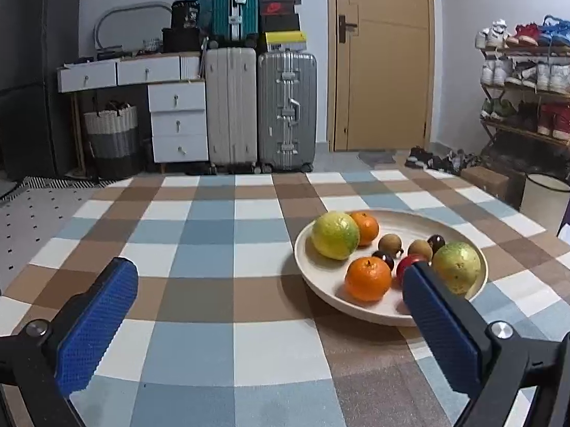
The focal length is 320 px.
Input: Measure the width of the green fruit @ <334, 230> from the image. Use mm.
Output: approx. 57mm
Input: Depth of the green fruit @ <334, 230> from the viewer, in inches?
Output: approx. 14.2in
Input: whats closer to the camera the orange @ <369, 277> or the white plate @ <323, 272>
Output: the orange
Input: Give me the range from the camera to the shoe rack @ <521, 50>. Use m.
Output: approx. 1.420m
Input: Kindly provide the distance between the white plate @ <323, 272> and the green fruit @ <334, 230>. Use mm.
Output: approx. 51mm
